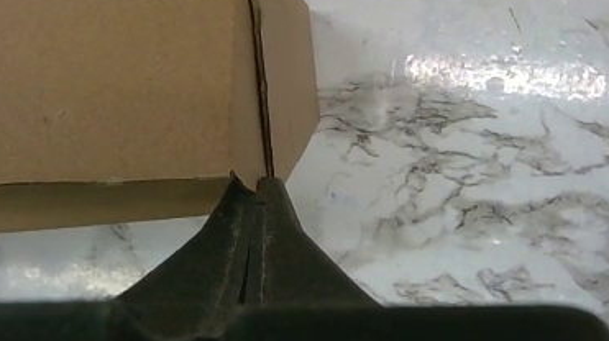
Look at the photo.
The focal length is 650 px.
In 3D, how far are the fingertips from the cardboard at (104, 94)? Roughly is fine.
approx. 4 cm
